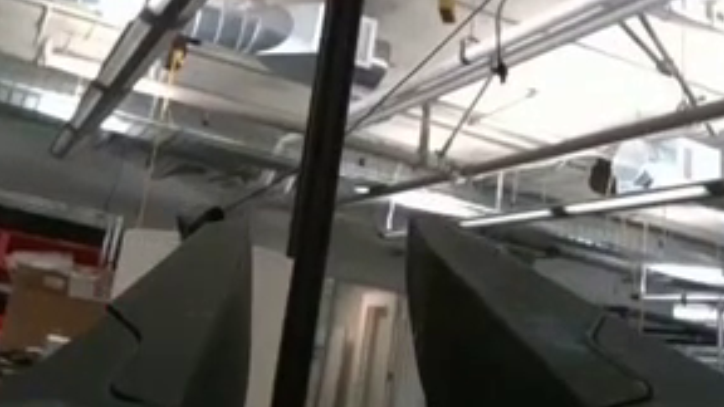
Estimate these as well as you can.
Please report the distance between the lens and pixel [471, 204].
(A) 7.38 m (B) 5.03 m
(B) 5.03 m
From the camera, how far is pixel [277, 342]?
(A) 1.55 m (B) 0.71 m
(B) 0.71 m
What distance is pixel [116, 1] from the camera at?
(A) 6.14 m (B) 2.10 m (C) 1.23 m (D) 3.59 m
(D) 3.59 m
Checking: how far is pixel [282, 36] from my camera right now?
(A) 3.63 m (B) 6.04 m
(A) 3.63 m
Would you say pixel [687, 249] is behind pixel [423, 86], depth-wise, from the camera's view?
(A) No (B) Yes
(B) Yes
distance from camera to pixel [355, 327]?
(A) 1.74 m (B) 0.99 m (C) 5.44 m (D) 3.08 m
(C) 5.44 m
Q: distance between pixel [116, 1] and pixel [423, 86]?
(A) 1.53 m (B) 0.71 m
(A) 1.53 m
